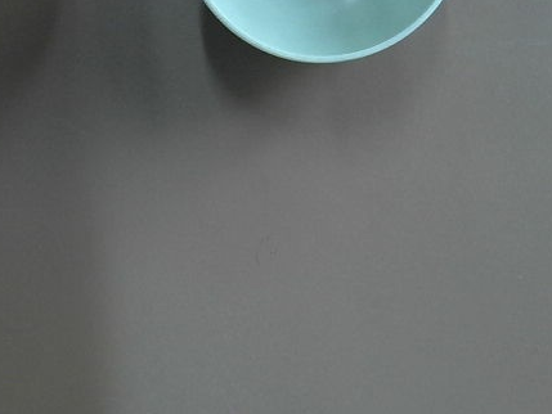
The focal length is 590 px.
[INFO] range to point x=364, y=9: 32.3 centimetres
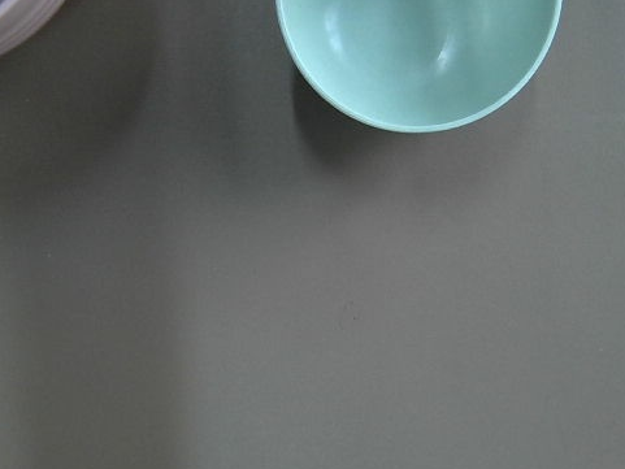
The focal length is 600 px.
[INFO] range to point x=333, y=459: 35.1 centimetres
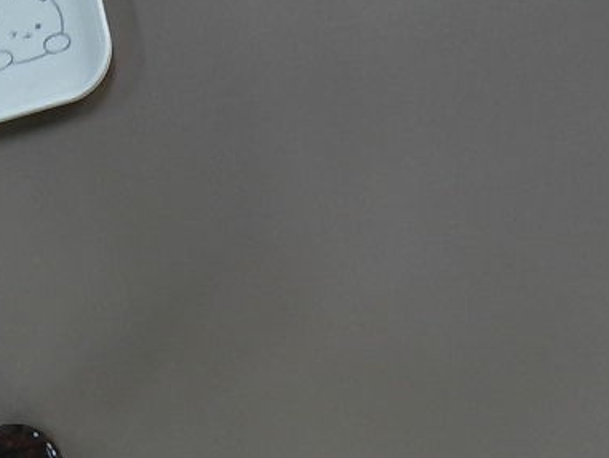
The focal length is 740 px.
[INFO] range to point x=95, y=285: 46.2 centimetres
